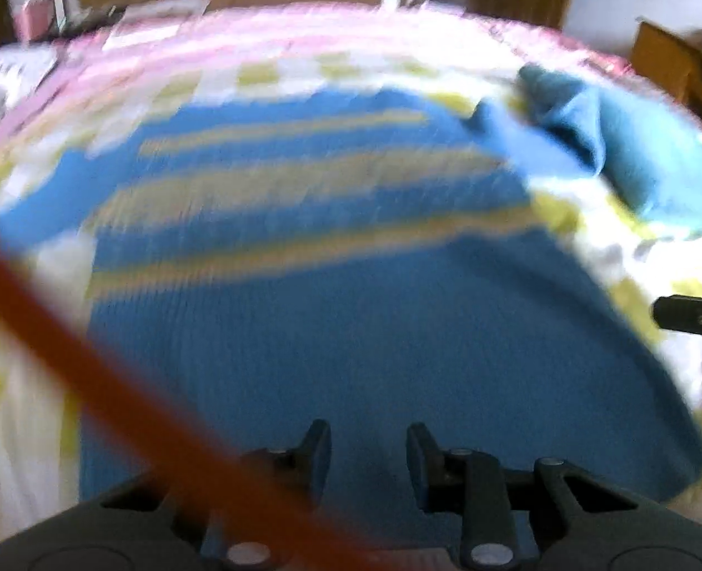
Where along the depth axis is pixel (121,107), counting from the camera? Measured from the camera, pixel (121,107) is 45.8 centimetres away.
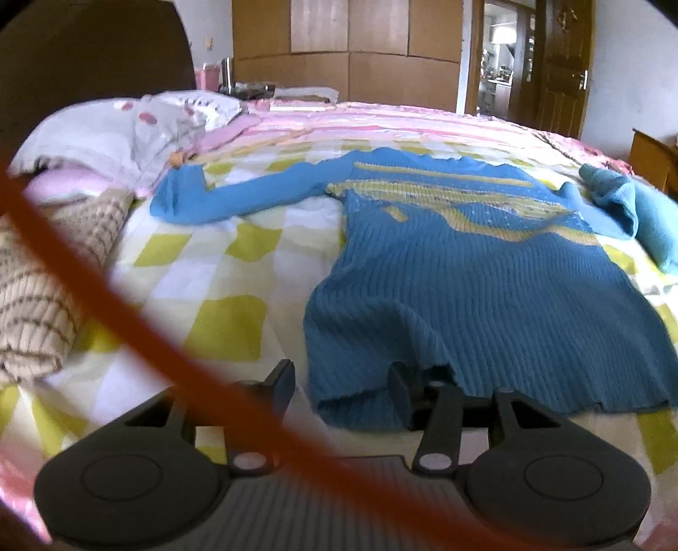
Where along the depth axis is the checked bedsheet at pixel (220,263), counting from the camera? Measured from the camera, the checked bedsheet at pixel (220,263) is 25.9 centimetres away.
